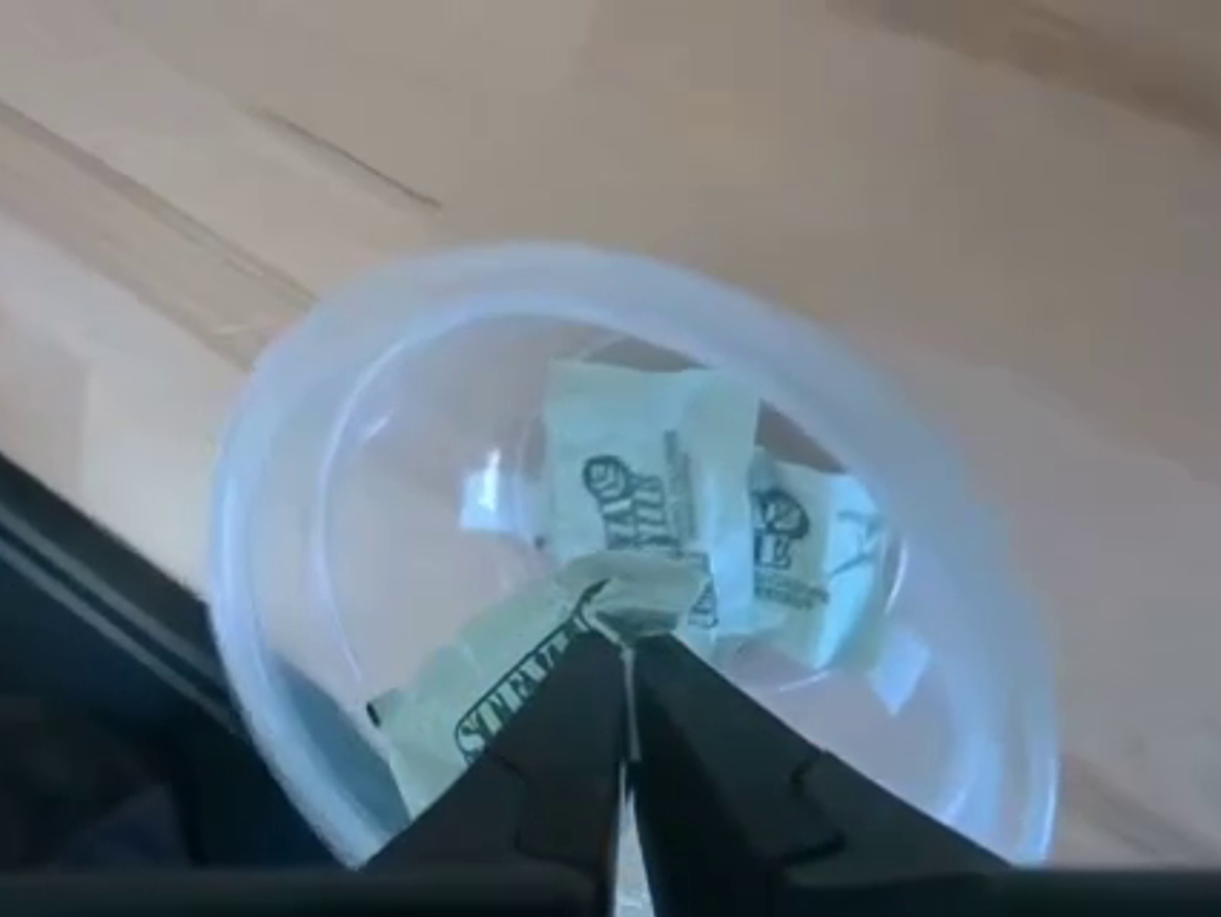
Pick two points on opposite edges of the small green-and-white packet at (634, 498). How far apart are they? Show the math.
Actual size ≈ 3.0 cm
Opposite edges: (546, 496), (747, 501)
Size in the image = √((747 − 546)² + (501 − 496)²) = 201 px
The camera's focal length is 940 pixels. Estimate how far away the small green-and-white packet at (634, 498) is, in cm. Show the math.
Depth = focal length × actual size / size in the image = 940 × 3.0 / 201 = 14.0 cm
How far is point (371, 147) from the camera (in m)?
0.151
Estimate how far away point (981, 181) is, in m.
0.113
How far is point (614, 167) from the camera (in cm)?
13.3
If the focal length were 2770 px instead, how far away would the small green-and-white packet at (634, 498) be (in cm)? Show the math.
Depth = focal length × actual size / size in the image = 2770 × 3.0 / 201 = 41.3 cm
